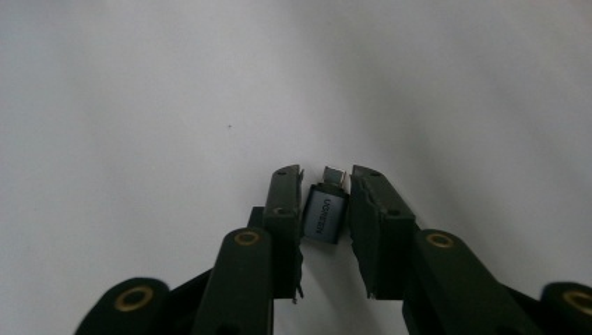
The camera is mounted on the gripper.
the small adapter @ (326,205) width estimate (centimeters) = 1.4
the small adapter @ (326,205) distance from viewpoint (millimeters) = 102
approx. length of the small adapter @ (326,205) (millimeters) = 25
